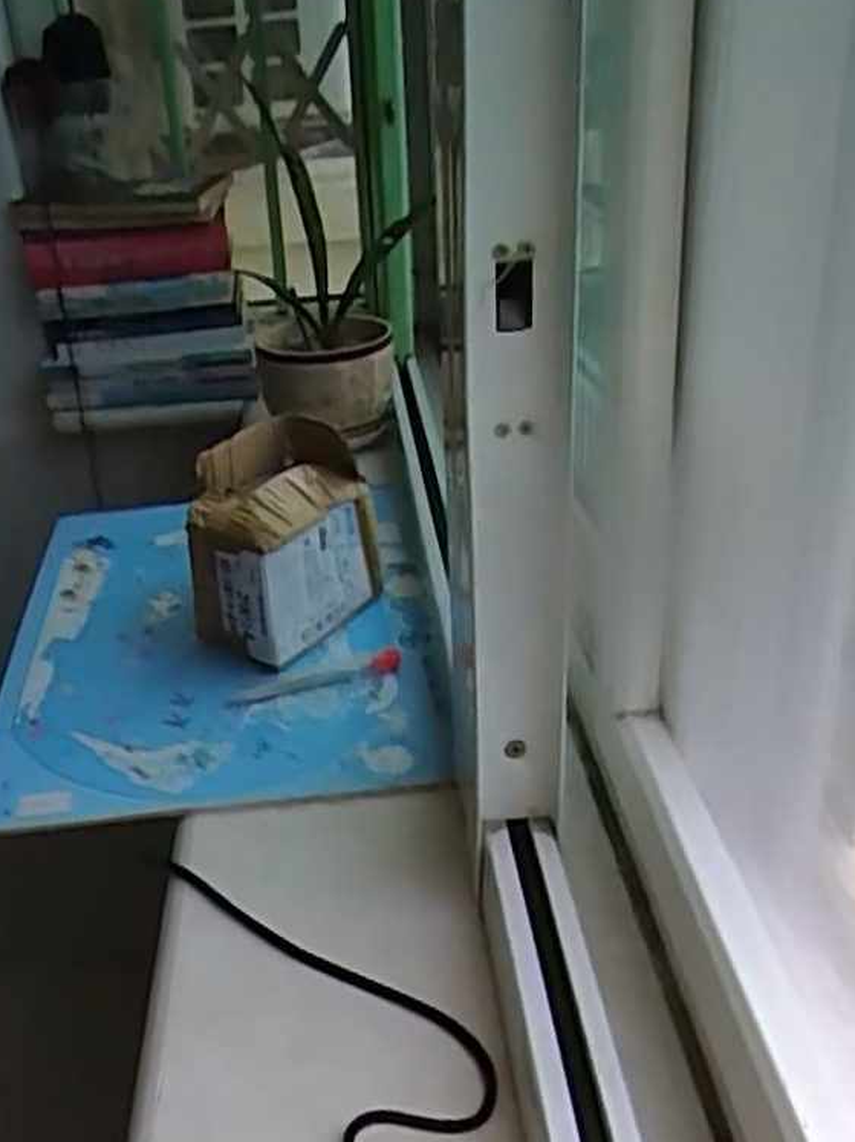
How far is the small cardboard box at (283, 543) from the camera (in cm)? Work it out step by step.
Opposite edges: (280, 416), (280, 669)
True size ≈ 16.8 cm
Size in the image = 669 - 416 = 253 px
Focal length ≈ 1080 px
Depth = focal length · true size / size in the image = 1080 · 16.8 / 253 = 71.7 cm
